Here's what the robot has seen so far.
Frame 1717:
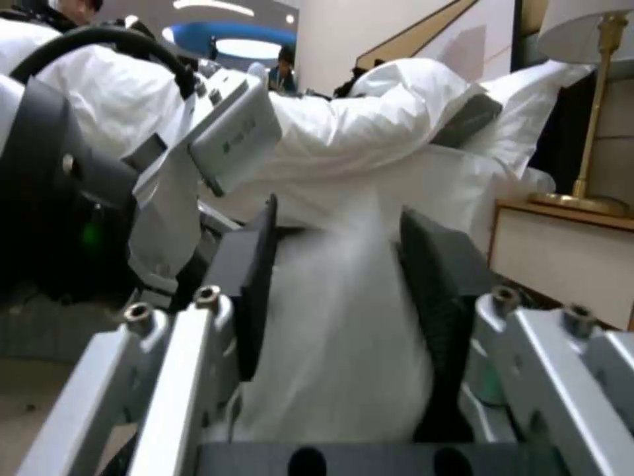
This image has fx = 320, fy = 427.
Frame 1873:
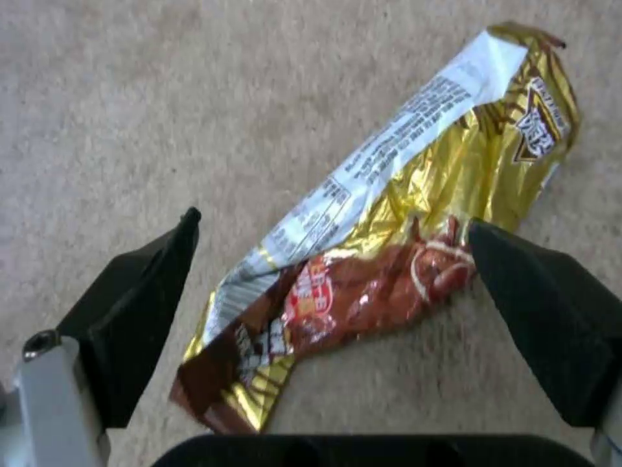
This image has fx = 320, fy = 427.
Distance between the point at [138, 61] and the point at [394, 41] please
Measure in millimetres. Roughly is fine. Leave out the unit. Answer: 162
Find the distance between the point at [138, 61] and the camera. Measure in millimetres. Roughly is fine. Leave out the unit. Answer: 202
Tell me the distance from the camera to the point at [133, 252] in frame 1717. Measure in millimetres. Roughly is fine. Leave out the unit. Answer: 147
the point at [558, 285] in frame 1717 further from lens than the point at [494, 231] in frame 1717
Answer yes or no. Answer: no
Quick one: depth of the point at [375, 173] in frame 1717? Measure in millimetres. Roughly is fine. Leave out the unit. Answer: 777
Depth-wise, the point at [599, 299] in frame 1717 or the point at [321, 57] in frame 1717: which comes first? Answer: point at [599, 299] in frame 1717
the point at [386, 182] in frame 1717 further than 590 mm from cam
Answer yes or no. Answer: yes
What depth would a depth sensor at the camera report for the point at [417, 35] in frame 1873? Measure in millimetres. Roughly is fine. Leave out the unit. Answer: 181
